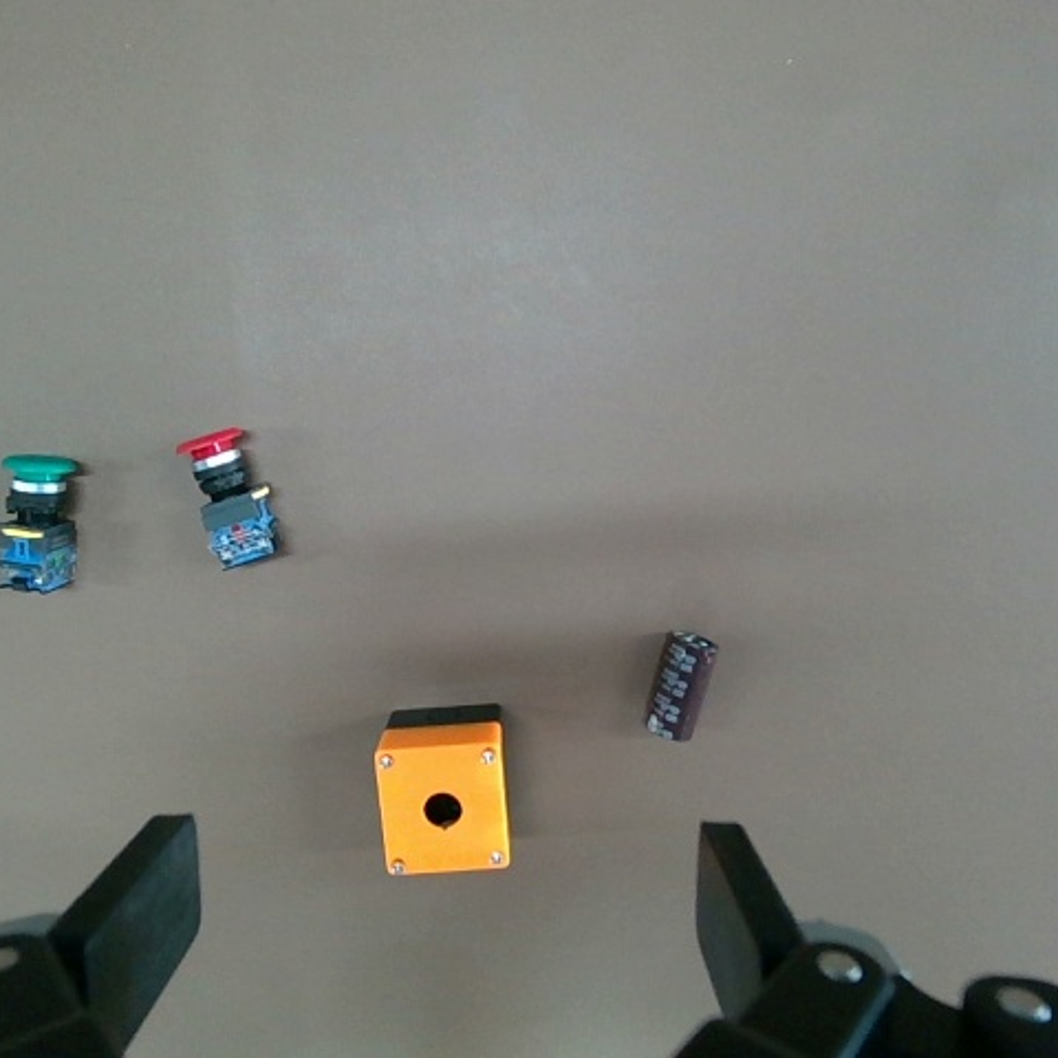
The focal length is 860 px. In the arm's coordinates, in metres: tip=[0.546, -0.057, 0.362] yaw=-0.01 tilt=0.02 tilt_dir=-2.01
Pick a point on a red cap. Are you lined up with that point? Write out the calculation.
Red cap: pixel (214, 441)
Where the gripper would land: (495, 547)
Offset right in the image ≈ -0.160 m
Offset up in the image ≈ 0.068 m
Image right, in the arm's axes = (cos(yaw), sin(yaw)) = (cos(-0.01), sin(-0.01)) = (1.000, -0.010)
Image up, in the arm's axes = (-sin(yaw), cos(yaw)) = (0.010, 1.000)
Move = offset right × image right + offset up × image up = -0.160 × (1.000, -0.010) + 0.068 × (0.010, 1.000) = (-0.159, 0.070) m
Goal = tip + move = (0.546, -0.057) + (-0.159, 0.070) = (0.387, 0.013) m
Distance to move = √((-0.159)² + 0.070²) = 0.174 m
Lined up (within 0.02 m)? 0.174 ≥ 0.02, so no
